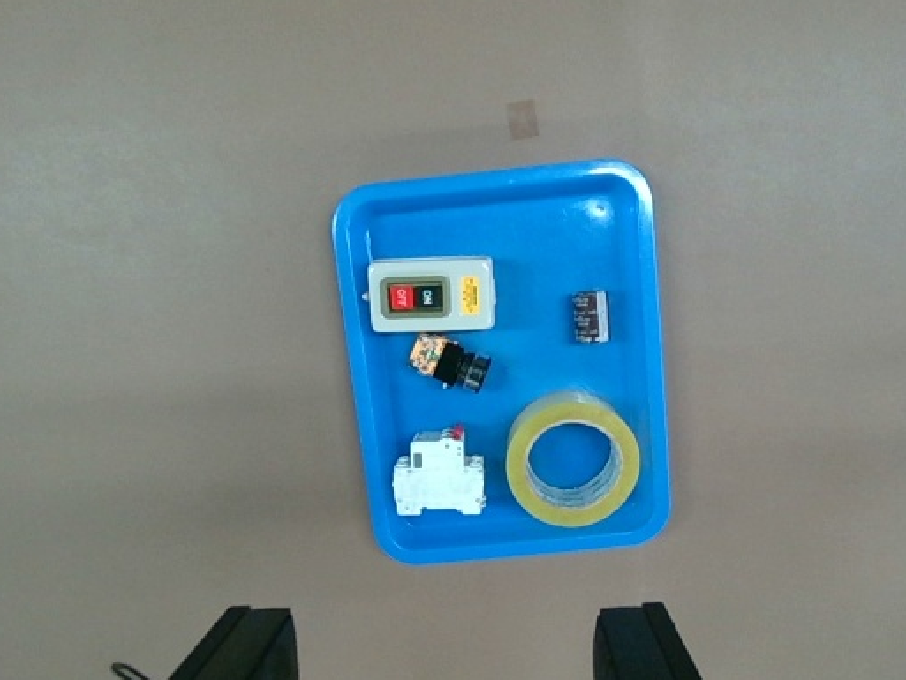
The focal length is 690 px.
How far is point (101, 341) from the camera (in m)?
0.607
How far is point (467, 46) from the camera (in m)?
0.557
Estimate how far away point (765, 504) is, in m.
0.628
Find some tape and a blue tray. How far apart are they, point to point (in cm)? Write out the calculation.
Tape: at (587, 504), depth ≈ 58.4 cm
Blue tray: at (564, 230), depth ≈ 58.2 cm
Gap in the image plane ≈ 23.4 cm
Depth gap = 58.4 - 58.2 = 0.2 cm
Distance = √(gap in the image plane² + depth gap²) = √(23.4² + 0.2²) = 23.4 cm
